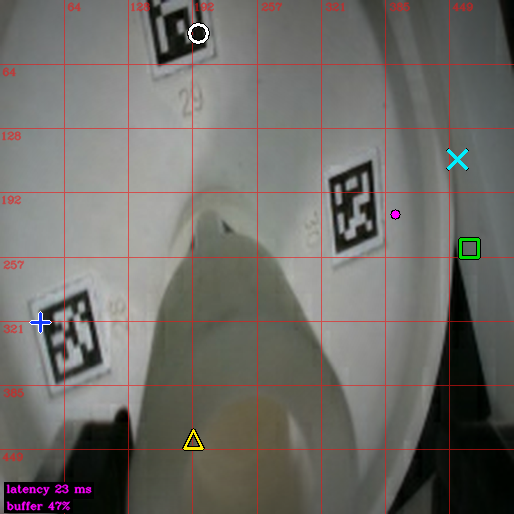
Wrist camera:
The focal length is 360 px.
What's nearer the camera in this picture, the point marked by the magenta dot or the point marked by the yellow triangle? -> The point marked by the yellow triangle is nearer.
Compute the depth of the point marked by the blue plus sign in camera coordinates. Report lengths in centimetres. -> Estimated at 15.2 centimeters.
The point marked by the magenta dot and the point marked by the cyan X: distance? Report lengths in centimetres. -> Roughly 2.8 centimeters.
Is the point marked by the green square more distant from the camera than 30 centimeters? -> No.
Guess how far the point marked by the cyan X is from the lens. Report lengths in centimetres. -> Estimated at 15.5 centimeters.
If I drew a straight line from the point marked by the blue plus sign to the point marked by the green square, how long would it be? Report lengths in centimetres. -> Approximately 18.7 centimeters.
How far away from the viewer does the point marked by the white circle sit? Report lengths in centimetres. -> 14.6 centimeters or so.
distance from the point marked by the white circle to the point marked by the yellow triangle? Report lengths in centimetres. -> 10.8 centimeters
